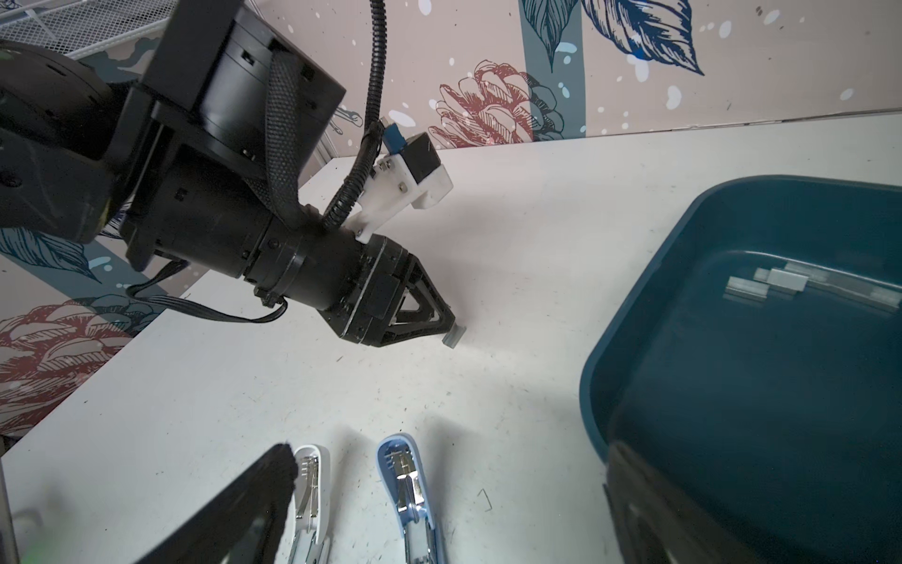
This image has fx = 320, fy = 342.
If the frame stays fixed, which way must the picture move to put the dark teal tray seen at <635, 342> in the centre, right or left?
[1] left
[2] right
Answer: 1
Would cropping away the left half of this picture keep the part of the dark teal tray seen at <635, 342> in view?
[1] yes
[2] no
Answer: 1
